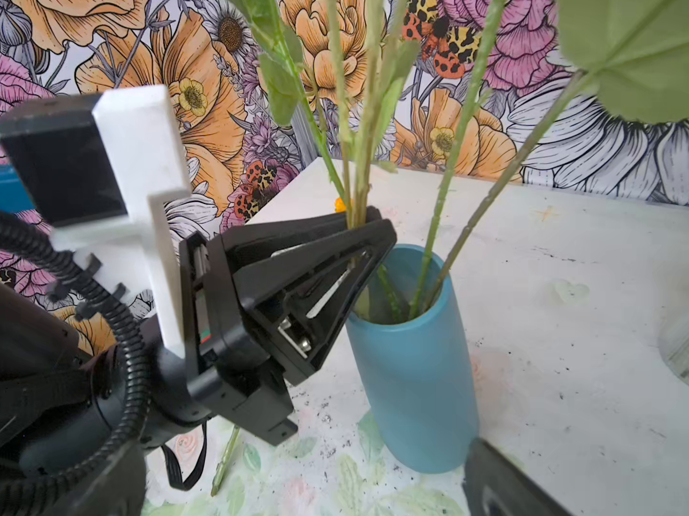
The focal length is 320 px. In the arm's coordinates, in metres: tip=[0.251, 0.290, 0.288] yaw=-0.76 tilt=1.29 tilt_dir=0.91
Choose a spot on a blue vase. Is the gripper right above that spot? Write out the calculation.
Blue vase: at (411, 367)
Spot straight below the gripper: below the picture
Offset right in the picture ≈ 0.039 m
Offset up in the picture ≈ 0.074 m
Picture right, in the arm's axes = (cos(yaw), sin(yaw)) = (cos(-0.76), sin(-0.76)) = (0.725, -0.689)
Picture up, in the arm's axes = (-sin(yaw), cos(yaw)) = (0.689, 0.725)
Move = offset right × picture right + offset up × picture up = 0.039 × (0.725, -0.689) + 0.074 × (0.689, 0.725) = (0.079, 0.027) m
Goal = tip + move = (0.251, 0.290) + (0.079, 0.027) = (0.330, 0.317) m
Length of the move = √(0.079² + 0.027²) = 0.083 m
Lined up (within 0.02 m)? 0.083 ≥ 0.02, so no
